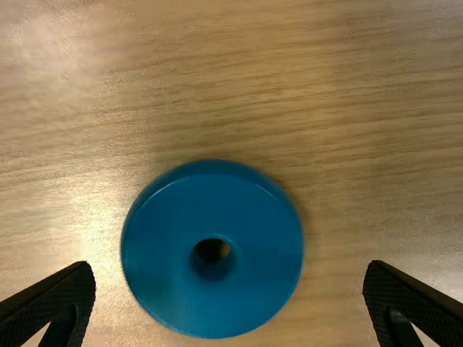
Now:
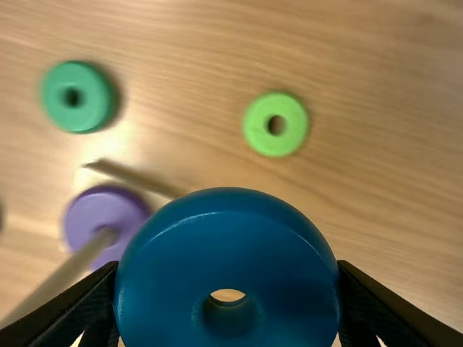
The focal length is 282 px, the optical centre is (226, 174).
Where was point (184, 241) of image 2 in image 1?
moved
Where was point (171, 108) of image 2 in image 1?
out of view
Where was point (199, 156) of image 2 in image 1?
out of view
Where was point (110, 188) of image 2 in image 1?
out of view
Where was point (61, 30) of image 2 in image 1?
out of view
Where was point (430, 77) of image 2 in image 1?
[131, 61]
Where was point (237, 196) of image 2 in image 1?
on the gripper
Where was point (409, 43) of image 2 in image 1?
[43, 15]
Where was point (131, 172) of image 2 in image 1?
out of view
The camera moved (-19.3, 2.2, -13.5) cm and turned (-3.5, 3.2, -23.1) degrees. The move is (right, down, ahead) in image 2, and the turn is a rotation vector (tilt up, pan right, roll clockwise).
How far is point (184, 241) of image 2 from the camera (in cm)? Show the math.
Same point in image 1: it moved, so can't triangulate
Depth ≈ 7.6 cm
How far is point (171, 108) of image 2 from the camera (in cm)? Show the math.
Same point in image 1: out of view, so can't triangulate
Depth ≈ 24.3 cm
